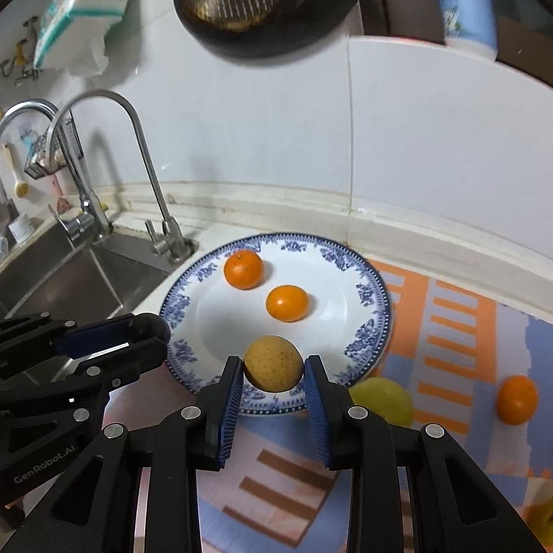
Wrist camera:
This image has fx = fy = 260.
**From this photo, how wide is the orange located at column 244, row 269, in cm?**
That'd be about 4.0 cm.

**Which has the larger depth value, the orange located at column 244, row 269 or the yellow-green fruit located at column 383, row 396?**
I'd go with the orange.

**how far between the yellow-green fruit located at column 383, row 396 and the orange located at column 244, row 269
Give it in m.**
Around 0.171 m, point to point.

